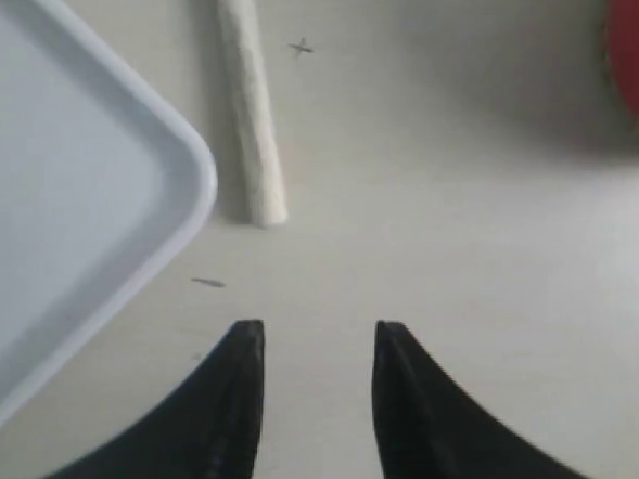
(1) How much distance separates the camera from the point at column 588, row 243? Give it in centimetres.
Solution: About 25.4 cm.
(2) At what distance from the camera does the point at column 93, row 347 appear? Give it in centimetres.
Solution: About 22.2 cm.
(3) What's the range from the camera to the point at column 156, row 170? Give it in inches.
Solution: About 8.5 in.
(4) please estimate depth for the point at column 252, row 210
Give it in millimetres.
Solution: About 223 mm.
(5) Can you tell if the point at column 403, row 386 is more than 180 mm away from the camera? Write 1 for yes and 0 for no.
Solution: 0
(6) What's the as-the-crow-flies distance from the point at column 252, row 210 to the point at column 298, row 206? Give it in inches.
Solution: About 0.8 in.
